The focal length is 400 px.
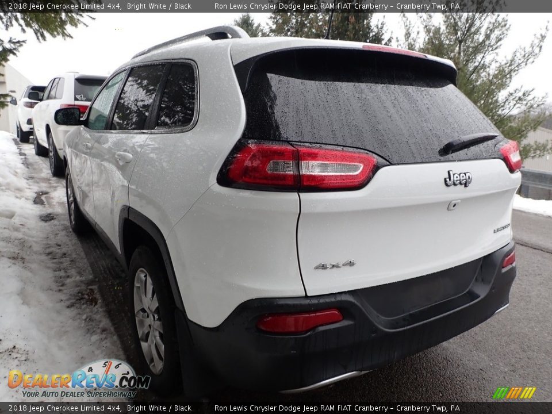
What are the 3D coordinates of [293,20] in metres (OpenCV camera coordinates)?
(0.89, -9.44, 20.25)

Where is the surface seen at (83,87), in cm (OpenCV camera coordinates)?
(-359, -223, 743)

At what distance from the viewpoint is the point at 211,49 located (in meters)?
1.99

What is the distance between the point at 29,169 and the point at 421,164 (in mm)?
8816

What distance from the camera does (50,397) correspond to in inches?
86.6

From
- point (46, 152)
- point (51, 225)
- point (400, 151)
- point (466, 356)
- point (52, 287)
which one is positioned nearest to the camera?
point (400, 151)

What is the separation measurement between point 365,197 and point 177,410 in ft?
5.11

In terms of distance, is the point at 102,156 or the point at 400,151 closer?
the point at 400,151

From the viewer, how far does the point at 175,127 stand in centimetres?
207

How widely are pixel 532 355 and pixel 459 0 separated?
13906 mm

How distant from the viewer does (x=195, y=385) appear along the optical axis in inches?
73.1

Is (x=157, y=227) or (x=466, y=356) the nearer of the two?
(x=157, y=227)

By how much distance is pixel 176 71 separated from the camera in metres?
2.26

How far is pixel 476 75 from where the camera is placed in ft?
44.1

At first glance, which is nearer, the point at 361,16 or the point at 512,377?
the point at 512,377

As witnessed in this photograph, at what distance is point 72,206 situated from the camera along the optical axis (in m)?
4.69

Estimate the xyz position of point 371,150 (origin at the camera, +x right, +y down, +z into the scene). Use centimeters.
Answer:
(39, -23, 163)

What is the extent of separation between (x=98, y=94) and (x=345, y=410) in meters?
3.47

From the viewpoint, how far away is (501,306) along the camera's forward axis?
217 cm

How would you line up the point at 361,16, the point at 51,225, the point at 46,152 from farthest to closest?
the point at 361,16, the point at 46,152, the point at 51,225

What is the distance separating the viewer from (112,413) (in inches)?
82.7

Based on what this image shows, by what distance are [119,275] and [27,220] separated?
215 centimetres

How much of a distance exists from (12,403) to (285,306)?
170 cm
